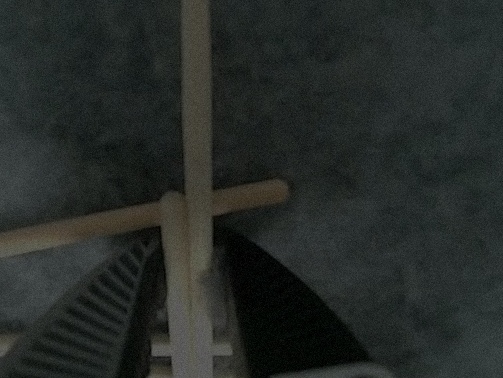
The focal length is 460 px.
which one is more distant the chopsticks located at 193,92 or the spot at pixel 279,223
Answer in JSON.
{"answer": "spot at pixel 279,223"}
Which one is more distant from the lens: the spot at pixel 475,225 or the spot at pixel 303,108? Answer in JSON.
{"answer": "spot at pixel 475,225"}
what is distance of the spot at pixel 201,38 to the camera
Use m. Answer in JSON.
{"answer_m": 0.09}
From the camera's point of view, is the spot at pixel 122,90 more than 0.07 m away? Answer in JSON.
{"answer": true}
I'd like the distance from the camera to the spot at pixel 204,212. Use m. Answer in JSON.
{"answer_m": 0.11}
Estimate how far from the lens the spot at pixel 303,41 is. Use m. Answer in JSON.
{"answer_m": 0.10}
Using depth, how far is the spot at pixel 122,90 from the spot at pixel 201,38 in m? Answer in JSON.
{"answer_m": 0.02}
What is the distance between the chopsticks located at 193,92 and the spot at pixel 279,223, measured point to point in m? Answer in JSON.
{"answer_m": 0.04}
